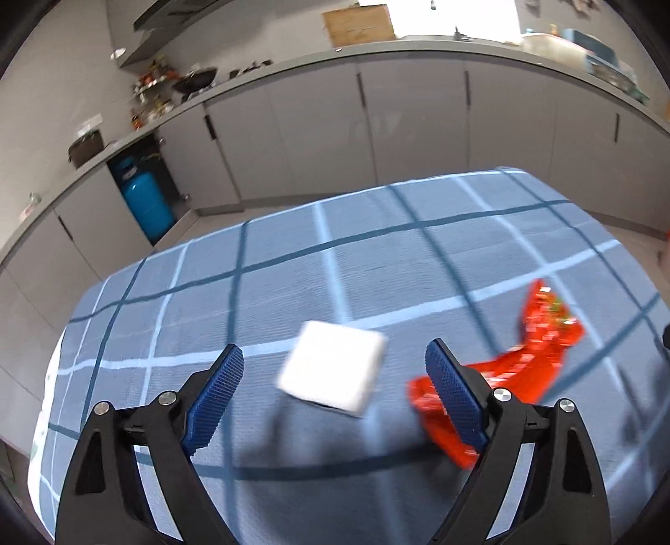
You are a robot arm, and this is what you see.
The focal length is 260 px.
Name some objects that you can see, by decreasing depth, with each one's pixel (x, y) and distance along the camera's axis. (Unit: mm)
1. blue gas cylinder: [141, 192], 1226 mm
2. white box: [334, 366], 151 mm
3. red plastic wrapper: [528, 369], 127 mm

